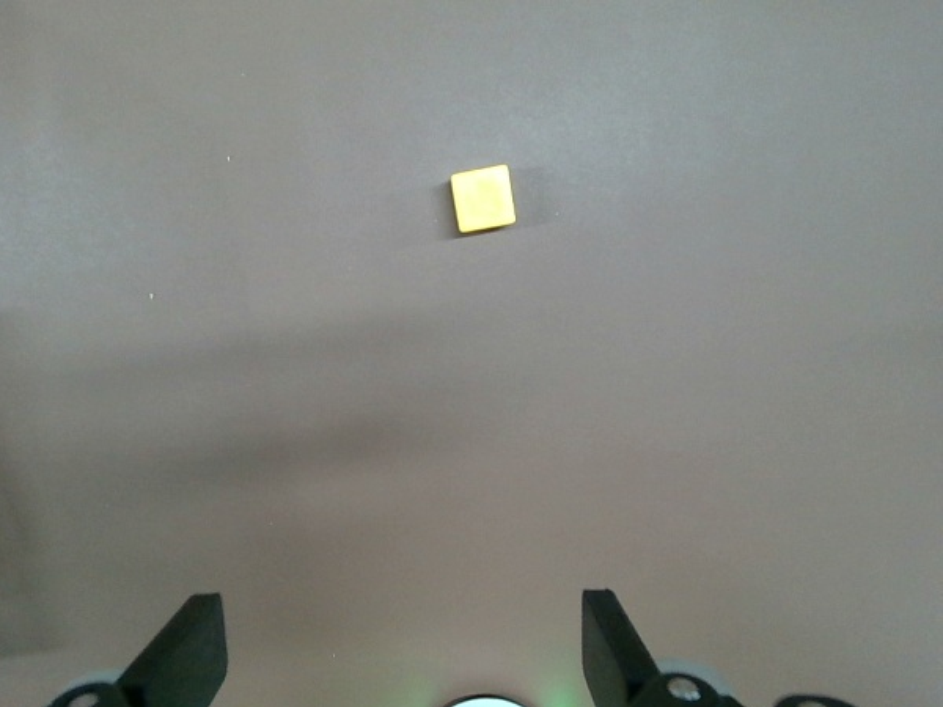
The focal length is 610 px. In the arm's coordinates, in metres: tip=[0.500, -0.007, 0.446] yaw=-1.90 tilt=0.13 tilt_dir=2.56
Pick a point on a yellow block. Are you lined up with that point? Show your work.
Yellow block: at (483, 197)
Spot straight below the gripper: (442, 331)
Error right in the picture ≈ 0.038 m
Error up in the picture ≈ 0.124 m
Picture right, in the arm's axes = (cos(yaw), sin(yaw)) = (cos(-1.90), sin(-1.90)) = (-0.323, -0.946)
Picture up, in the arm's axes = (-sin(yaw), cos(yaw)) = (0.946, -0.323)
Move = error right · picture right + error up · picture up = 0.038 · (-0.323, -0.946) + 0.124 · (0.946, -0.323) = (0.105, -0.076) m
Target = tip + move = (0.500, -0.007) + (0.105, -0.076) = (0.605, -0.083) m
Length of the move = √(0.105² + (-0.076)²) = 0.130 m
Lined up (within 0.02 m)? 0.130 ≥ 0.02, so no
